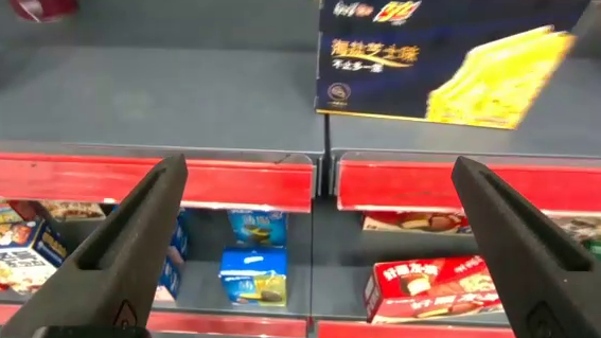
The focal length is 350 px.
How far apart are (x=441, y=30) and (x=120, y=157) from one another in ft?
0.816

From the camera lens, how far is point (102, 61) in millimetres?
344

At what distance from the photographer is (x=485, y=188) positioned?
0.106 m

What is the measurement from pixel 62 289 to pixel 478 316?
0.647m

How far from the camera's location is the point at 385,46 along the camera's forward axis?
23.7cm

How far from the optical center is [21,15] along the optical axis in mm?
392

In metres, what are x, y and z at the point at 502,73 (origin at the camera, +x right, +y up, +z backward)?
(0.139, 0.066, -0.240)

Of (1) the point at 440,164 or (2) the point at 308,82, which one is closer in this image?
(1) the point at 440,164

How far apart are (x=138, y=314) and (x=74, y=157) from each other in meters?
0.231

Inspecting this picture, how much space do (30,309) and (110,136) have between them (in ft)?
0.792

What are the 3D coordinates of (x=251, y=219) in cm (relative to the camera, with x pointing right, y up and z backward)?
(-8.4, -8.8, -59.2)

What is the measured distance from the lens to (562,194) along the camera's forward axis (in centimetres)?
26.1

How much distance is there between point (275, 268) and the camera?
1.641 feet

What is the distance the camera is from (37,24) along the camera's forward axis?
389 mm

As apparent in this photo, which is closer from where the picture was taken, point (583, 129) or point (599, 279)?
point (599, 279)

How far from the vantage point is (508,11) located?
0.209 meters

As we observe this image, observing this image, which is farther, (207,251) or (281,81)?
(207,251)

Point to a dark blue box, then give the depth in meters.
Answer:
(447, 55), 0.236 meters
